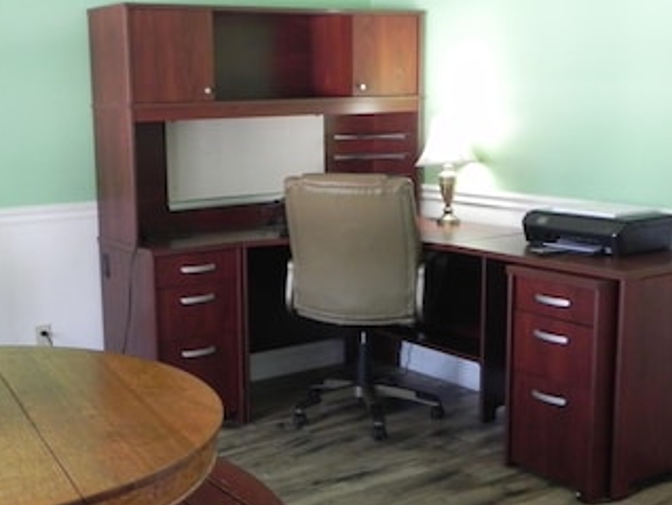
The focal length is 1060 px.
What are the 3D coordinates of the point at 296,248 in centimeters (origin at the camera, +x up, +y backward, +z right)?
(2, -401, -15)

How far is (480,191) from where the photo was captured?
4622mm

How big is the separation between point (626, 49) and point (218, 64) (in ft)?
5.38

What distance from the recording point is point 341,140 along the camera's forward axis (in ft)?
16.0

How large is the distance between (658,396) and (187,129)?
2110mm

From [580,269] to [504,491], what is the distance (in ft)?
2.55

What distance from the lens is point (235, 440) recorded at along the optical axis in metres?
4.03

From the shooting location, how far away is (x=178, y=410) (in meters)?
2.19

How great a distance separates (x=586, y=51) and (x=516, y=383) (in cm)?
133

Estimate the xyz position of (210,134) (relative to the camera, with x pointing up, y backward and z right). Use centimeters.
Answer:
(50, -446, -53)

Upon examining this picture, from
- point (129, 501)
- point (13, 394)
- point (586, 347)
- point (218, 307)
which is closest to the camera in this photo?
point (129, 501)

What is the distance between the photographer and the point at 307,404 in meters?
4.22

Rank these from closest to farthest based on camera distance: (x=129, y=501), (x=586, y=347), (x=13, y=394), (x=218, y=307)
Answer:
1. (x=129, y=501)
2. (x=13, y=394)
3. (x=586, y=347)
4. (x=218, y=307)

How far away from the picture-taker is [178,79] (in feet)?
13.4

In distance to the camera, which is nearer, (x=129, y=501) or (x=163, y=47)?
(x=129, y=501)

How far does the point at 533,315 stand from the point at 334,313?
0.76 m

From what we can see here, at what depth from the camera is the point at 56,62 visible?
4.19m

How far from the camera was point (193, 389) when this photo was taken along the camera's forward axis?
2.35 metres

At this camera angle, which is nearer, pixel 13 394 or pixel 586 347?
pixel 13 394

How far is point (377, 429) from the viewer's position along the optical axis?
403 centimetres

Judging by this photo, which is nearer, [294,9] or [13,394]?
[13,394]

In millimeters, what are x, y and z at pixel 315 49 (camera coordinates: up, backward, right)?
(896, -4742, -93)

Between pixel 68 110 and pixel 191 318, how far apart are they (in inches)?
39.4
